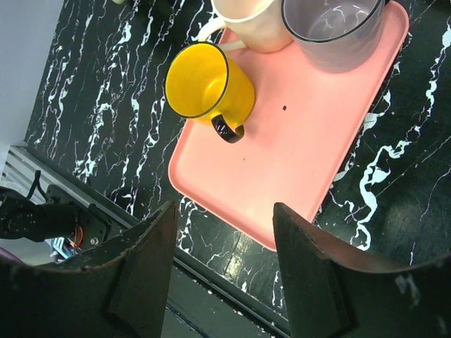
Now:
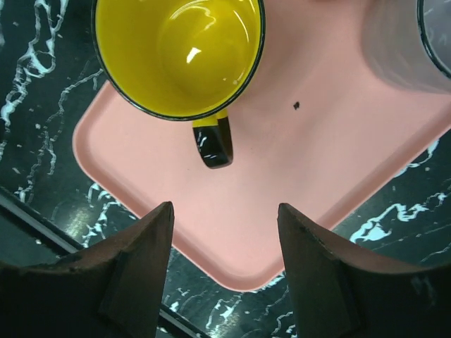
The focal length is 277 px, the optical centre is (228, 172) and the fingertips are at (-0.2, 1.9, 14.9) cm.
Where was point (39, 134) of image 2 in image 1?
[153, 178]
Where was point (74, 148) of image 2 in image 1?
[169, 176]
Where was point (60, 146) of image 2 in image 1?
[163, 181]
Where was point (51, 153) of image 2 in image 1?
[159, 187]
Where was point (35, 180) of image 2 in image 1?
[151, 207]
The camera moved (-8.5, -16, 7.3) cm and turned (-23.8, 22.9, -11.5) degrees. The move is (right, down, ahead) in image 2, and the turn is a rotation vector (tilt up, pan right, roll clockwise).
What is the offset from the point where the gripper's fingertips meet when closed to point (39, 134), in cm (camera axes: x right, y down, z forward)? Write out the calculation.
Same point in image 1: (153, 178)
Lens distortion: small
Without the rotation = (153, 178) rotated by (23.8, -22.9, 11.5) degrees = (7, 6)
Parallax in y = 6 - 134 = -128 px
Pixels from centre = 6 - 172 = -166 px
Depth = (focal length * move down - pixels from centre * move ahead) / parallax = (277 * (-16) - (-166) * 7.3) / (-128) = (-4432 - (-1211.8)) / (-128) = -3220.2 / (-128) = 25.2 cm
Right of the camera ~ -17.5 cm
Down from the camera ~ -3.5 cm
From the fingertips = (right, down, depth) - fingertips = (-17.5, -3.5, 25.2) - (-0.2, 1.9, 14.9) = (-17.3, -5.4, 10.3) cm
Is that point where the fingertips would close? no
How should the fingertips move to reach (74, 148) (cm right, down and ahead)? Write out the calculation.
Same point in image 1: (169, 176)
Lens distortion: small
Without the rotation = (169, 176) rotated by (23.8, -22.9, 11.5) degrees = (33, 11)
Parallax in y = 11 - 148 = -137 px
Pixels from centre = 11 - 172 = -161 px
Depth = (focal length * move down - pixels from centre * move ahead) / parallax = (277 * (-16) - (-161) * 7.3) / (-137) = (-4432 - (-1175.3)) / (-137) = -3256.7 / (-137) = 23.8 cm
Right of the camera = (x - centre x) * depth / focal length = (74 - 228) * 23.8 / 277 = -13.2 cm
Down from the camera = (y - centre y) * depth / focal length = (148 - 172) * 23.8 / 277 = -2.1 cm
From the fingertips = (right, down, depth) - fingertips = (-13.2, -2.1, 23.8) - (-0.2, 1.9, 14.9) = (-13.0, -4.0, 8.9) cm
Is that point where the fingertips would close? no
